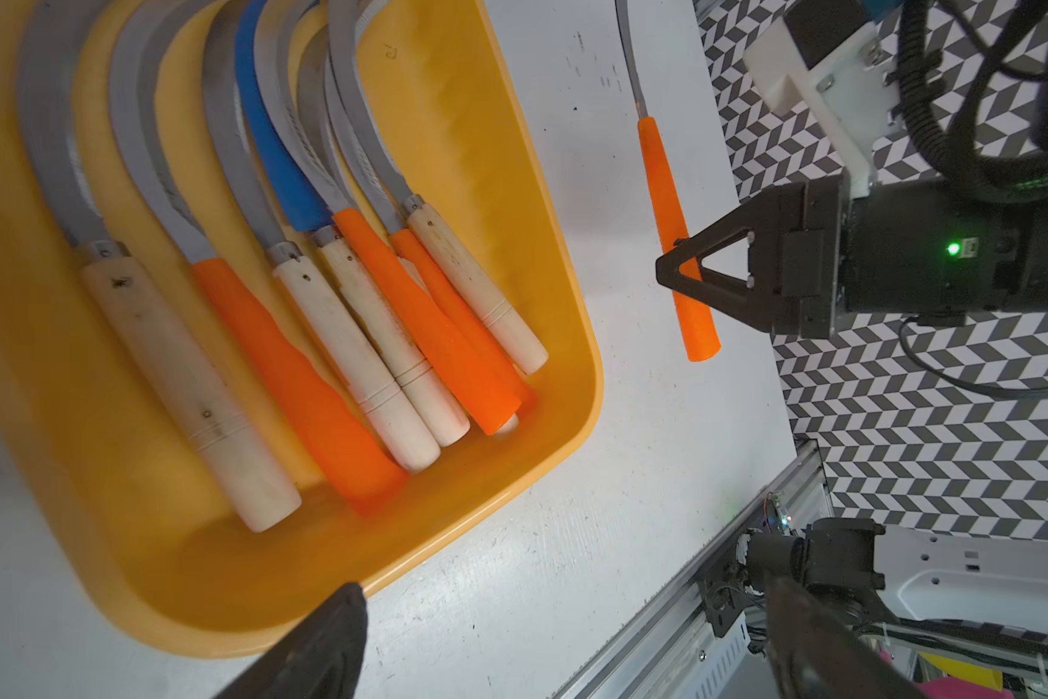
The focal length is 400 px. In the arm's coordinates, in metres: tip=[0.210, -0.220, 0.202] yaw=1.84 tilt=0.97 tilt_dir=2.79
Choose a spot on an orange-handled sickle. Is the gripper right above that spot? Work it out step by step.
Orange-handled sickle: pixel (466, 372)
Where the gripper would land: (339, 522)
Error right in the picture ≈ 0.050 m
Error up in the picture ≈ 0.077 m
Picture right, in the arm's axes = (cos(yaw), sin(yaw)) = (cos(1.84), sin(1.84)) = (-0.266, 0.964)
Picture up, in the arm's axes = (-sin(yaw), cos(yaw)) = (-0.964, -0.266)
Move = error right × picture right + error up × picture up = 0.050 × (-0.266, 0.964) + 0.077 × (-0.964, -0.266) = (-0.088, 0.028) m
Target = tip + move = (0.210, -0.220) + (-0.088, 0.028) = (0.122, -0.192) m
Length of the move = √((-0.088)² + 0.028²) = 0.092 m
Lined up (within 0.02 m)? 0.092 ≥ 0.02, so no
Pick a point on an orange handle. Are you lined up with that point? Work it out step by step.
Orange handle: pixel (365, 477)
Where the gripper would land: (339, 522)
Error right in the picture ≈ 0.008 m
Error up in the picture ≈ 0.022 m
Picture right, in the arm's axes = (cos(yaw), sin(yaw)) = (cos(1.84), sin(1.84)) = (-0.266, 0.964)
Picture up, in the arm's axes = (-sin(yaw), cos(yaw)) = (-0.964, -0.266)
Move = error right × picture right + error up × picture up = 0.008 × (-0.266, 0.964) + 0.022 × (-0.964, -0.266) = (-0.023, 0.002) m
Target = tip + move = (0.210, -0.220) + (-0.023, 0.002) = (0.187, -0.218) m
Length of the move = √((-0.023)² + 0.002²) = 0.023 m
Lined up (within 0.02 m)? 0.023 ≥ 0.02, so no
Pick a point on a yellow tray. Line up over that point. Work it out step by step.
Yellow tray: pixel (205, 587)
Where the gripper would land: (339, 522)
Error right in the picture ≈ -0.053 m
Error up in the picture ≈ -0.021 m
Picture right, in the arm's axes = (cos(yaw), sin(yaw)) = (cos(1.84), sin(1.84)) = (-0.266, 0.964)
Picture up, in the arm's axes = (-sin(yaw), cos(yaw)) = (-0.964, -0.266)
Move = error right × picture right + error up × picture up = -0.053 × (-0.266, 0.964) + (-0.021) × (-0.964, -0.266) = (0.034, -0.046) m
Target = tip + move = (0.210, -0.220) + (0.034, -0.046) = (0.244, -0.266) m
Length of the move = √(0.034² + (-0.046)²) = 0.057 m
Lined up before moving (within 0.02 m)? 0.057 ≥ 0.02, so no
